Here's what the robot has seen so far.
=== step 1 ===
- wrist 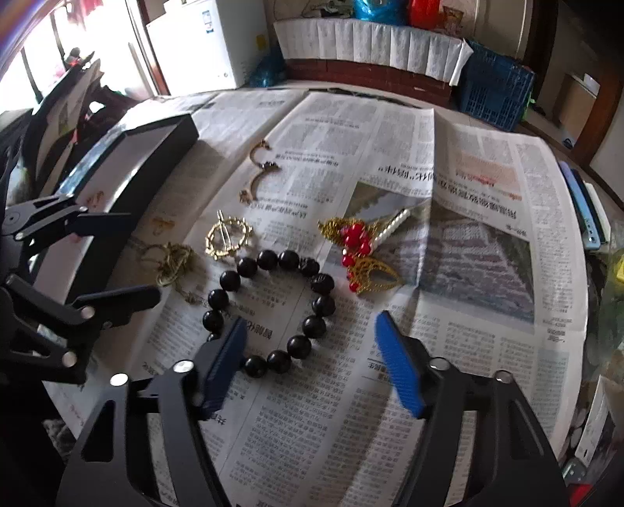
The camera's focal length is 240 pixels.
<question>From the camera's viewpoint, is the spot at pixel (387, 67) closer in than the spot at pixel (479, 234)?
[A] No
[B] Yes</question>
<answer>[A] No</answer>
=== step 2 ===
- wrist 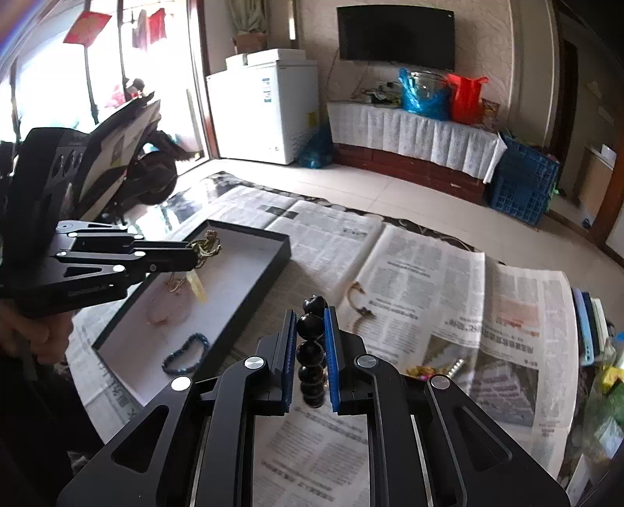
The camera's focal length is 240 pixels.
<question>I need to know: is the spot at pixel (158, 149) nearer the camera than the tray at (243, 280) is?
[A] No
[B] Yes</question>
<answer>[A] No</answer>
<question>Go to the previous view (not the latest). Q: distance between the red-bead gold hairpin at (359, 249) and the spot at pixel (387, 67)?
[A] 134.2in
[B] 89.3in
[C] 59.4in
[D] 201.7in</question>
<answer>[C] 59.4in</answer>
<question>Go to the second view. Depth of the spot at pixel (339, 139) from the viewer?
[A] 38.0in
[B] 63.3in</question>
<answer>[B] 63.3in</answer>
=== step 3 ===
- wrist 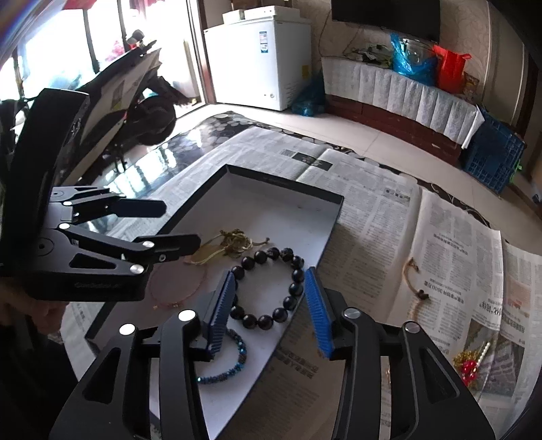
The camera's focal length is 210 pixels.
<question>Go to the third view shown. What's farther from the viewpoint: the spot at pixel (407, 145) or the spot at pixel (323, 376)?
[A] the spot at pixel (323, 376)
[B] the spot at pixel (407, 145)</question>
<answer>[B] the spot at pixel (407, 145)</answer>
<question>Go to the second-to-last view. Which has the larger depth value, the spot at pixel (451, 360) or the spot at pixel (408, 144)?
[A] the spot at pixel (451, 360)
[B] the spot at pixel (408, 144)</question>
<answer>[B] the spot at pixel (408, 144)</answer>
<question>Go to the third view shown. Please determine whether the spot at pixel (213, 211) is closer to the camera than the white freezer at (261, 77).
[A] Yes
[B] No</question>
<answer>[A] Yes</answer>
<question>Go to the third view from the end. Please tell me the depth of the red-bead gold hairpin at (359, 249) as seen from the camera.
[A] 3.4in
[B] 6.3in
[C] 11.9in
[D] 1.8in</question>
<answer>[B] 6.3in</answer>
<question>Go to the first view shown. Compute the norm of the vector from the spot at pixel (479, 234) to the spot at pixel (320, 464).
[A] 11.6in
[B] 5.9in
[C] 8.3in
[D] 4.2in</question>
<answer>[C] 8.3in</answer>
